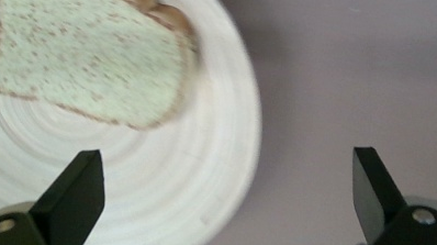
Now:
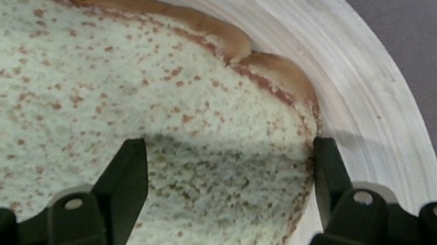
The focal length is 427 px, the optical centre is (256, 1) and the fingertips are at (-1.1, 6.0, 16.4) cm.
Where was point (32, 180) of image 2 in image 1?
[42, 74]
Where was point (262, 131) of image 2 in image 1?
[160, 45]
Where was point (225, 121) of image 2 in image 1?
[141, 40]
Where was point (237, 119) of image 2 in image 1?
[147, 39]
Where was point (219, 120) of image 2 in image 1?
[138, 40]
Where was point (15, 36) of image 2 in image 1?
out of view
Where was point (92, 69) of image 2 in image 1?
[70, 14]
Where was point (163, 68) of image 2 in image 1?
[107, 14]
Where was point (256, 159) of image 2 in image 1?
[158, 60]
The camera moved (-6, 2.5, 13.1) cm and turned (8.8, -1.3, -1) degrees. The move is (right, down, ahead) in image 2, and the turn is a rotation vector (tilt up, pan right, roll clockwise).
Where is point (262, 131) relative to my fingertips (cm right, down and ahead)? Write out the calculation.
In image 1: (160, 45)
Lens distortion: small
With the camera's turn undone = (160, 45) rotated by (-8.8, 1.3, 1) degrees = (166, 111)
Shift in x = 166 - 262 = -96 px
Pixels from centre = 166 - 256 = -90 px
Depth = (focal length * move right - pixels from centre * move ahead) / shift = (427 * (-6) - (-90) * 13.1) / (-96) = (-2562 - (-1179)) / (-96) = -1383 / (-96) = 14.4 cm
Right of the camera = (x - centre x) * depth / focal length = (262 - 256) * 14.4 / 427 = 0.2 cm
Down from the camera = (y - centre y) * depth / focal length = (131 - 1) * 14.4 / 427 = 4.4 cm
Offset = (right, down, depth) - fingertips = (0.2, 4.4, 14.4) - (-1.1, 6.0, 16.4) = (1.3, -1.6, -2.0) cm
Between the fingers? maybe
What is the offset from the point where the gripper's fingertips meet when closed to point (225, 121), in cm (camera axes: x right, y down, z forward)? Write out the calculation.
In image 1: (141, 40)
Lens distortion: small
With the camera's turn undone = (141, 40) rotated by (-8.8, 1.3, 1) degrees = (147, 105)
Shift in x = 147 - 225 = -78 px
Pixels from centre = 147 - 256 = -109 px
Depth = (focal length * move right - pixels from centre * move ahead) / shift = (427 * (-6) - (-109) * 13.1) / (-78) = (-2562 - (-1427.9)) / (-78) = -1134.1 / (-78) = 14.5 cm
Right of the camera = (x - centre x) * depth / focal length = (225 - 256) * 14.5 / 427 = -1.1 cm
Down from the camera = (y - centre y) * depth / focal length = (121 - 1) * 14.5 / 427 = 4.1 cm
Offset = (right, down, depth) - fingertips = (-1.1, 4.1, 14.5) - (-1.1, 6.0, 16.4) = (0.0, -1.9, -1.9) cm
Between the fingers? no
